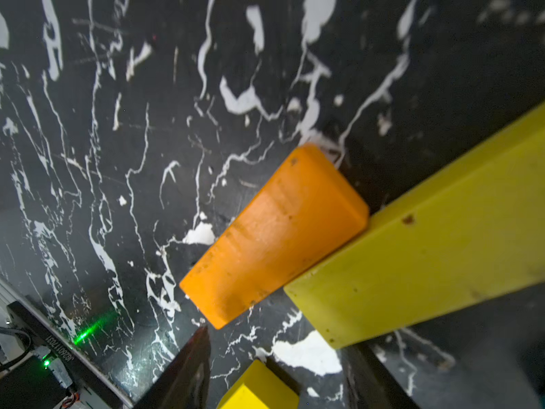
How far back from the lens is the spot at (498, 82) (mm)?
=> 53 mm.
Calculate the distance from the spot at (498, 82) to the spot at (239, 264). [mm]
=> 87 mm.
What is the depth value of the spot at (239, 264) (mm)?
=> 84 mm.
how about the spot at (82, 357), is it farther than 100 mm from the camera
=> Yes.
How do the spot at (217, 379) and the spot at (323, 328) compare, which is closer to the camera?
=> The spot at (323, 328).
